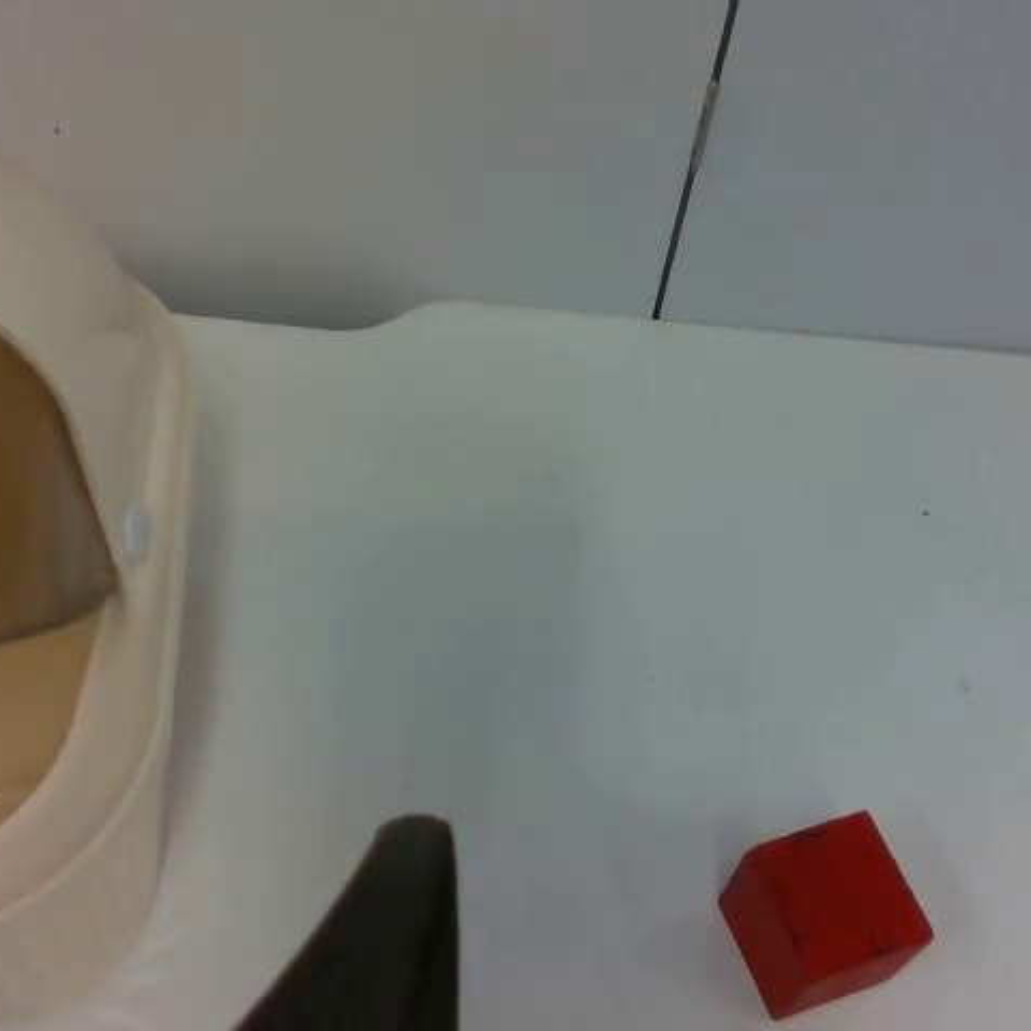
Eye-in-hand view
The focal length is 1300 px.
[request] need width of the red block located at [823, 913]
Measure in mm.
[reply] Roughly 69mm.
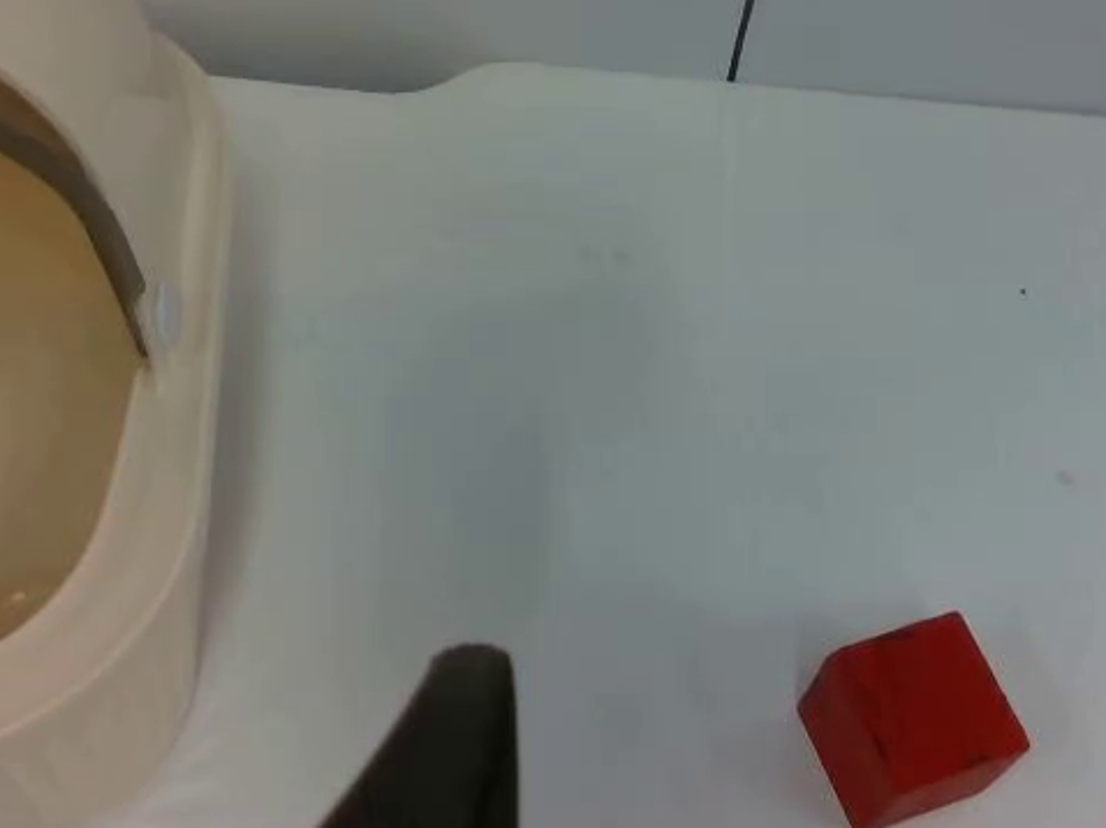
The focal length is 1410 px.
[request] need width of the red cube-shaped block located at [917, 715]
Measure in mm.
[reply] Roughly 69mm.
